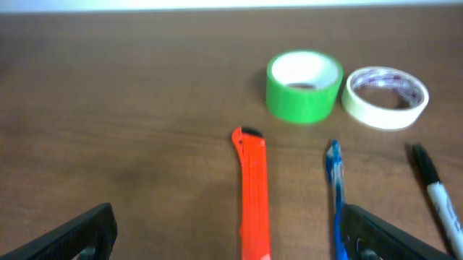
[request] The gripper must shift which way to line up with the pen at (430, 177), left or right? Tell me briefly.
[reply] Hmm, right.
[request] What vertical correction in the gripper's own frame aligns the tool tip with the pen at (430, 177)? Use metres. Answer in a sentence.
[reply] It's 0.063 meters down.
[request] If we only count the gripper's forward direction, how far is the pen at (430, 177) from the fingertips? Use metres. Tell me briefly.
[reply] Approximately 0.112 meters.
